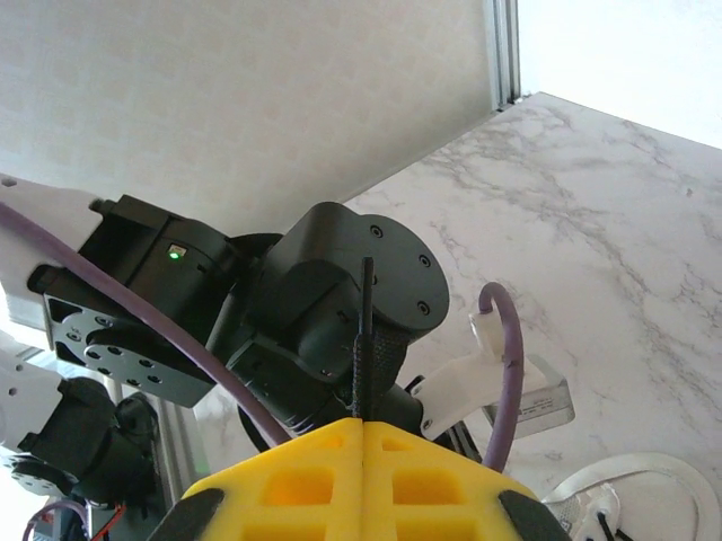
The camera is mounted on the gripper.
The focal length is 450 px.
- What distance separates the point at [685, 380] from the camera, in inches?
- around 15 in
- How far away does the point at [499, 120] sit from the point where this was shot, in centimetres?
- around 74 cm
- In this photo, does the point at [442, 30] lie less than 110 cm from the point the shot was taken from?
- yes
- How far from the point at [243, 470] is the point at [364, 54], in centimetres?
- around 70 cm
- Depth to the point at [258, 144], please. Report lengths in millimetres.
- around 659 mm
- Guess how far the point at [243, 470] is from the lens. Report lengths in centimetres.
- around 7 cm
